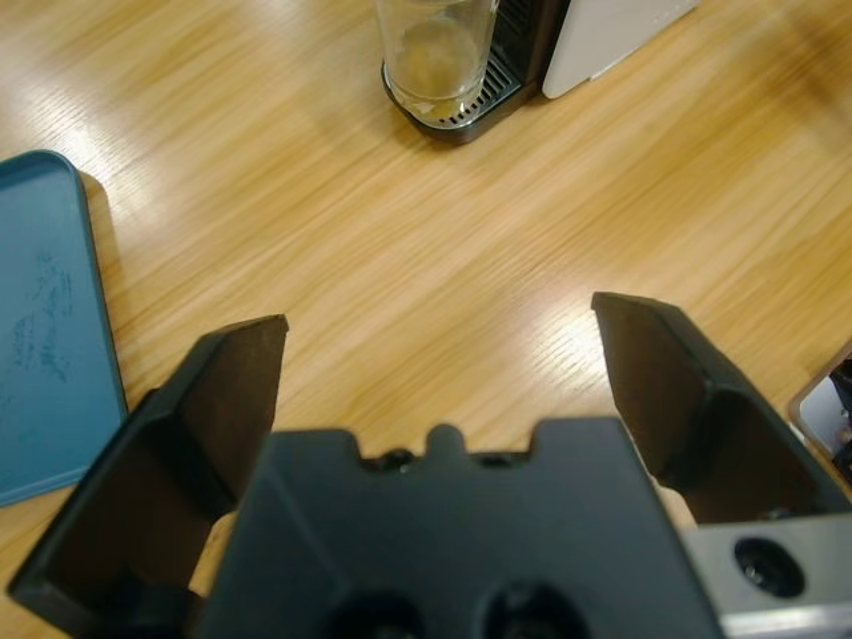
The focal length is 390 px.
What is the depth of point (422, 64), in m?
0.226
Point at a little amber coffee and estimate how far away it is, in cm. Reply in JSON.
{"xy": [429, 56], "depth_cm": 22.0}
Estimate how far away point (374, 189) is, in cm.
28.6
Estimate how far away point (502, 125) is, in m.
0.296
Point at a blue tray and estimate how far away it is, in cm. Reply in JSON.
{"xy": [48, 334], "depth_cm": 26.5}
